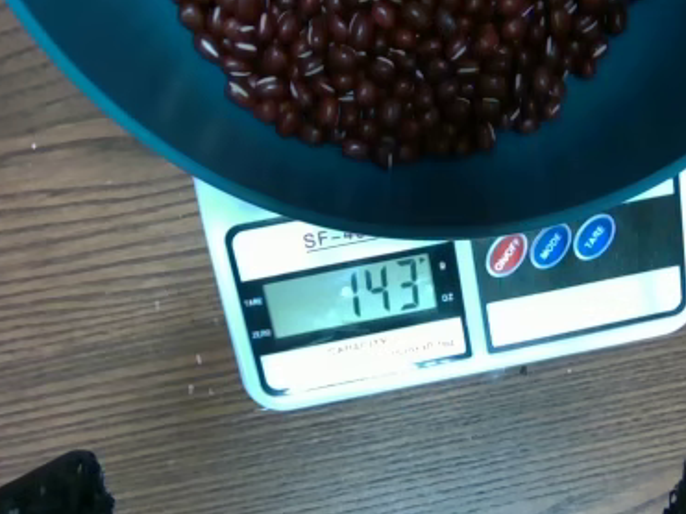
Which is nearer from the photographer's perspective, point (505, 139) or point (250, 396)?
point (505, 139)

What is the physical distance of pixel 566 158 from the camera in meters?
0.14

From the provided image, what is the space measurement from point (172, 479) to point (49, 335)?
65 millimetres

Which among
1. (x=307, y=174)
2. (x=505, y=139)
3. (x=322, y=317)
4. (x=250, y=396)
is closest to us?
(x=307, y=174)

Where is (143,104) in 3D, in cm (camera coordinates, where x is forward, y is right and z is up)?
(11.2, -3.5, 2.7)

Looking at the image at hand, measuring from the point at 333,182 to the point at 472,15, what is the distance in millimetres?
56

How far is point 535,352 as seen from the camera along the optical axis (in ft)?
0.63

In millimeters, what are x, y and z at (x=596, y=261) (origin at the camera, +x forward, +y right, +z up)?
(186, 81, -1)

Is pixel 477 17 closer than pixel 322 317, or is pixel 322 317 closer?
pixel 477 17

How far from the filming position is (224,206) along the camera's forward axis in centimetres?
18.5

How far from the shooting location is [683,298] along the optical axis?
18.7 cm

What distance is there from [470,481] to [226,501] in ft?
0.28

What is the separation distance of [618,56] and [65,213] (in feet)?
0.58

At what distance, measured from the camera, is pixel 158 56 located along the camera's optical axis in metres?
0.14

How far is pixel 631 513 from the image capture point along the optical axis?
209 mm

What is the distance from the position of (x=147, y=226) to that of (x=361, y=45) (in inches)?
3.99

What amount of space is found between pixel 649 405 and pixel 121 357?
0.19 meters

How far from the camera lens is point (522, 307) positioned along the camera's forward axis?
189 millimetres

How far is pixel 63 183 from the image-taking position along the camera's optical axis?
208 mm

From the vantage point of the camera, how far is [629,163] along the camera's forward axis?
11.2 cm

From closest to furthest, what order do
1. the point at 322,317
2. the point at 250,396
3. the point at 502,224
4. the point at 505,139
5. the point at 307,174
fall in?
the point at 502,224 < the point at 307,174 < the point at 505,139 < the point at 322,317 < the point at 250,396

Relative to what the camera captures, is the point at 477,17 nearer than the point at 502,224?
No

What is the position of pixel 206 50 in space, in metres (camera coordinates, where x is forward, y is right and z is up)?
(0.152, -0.033, 0.050)
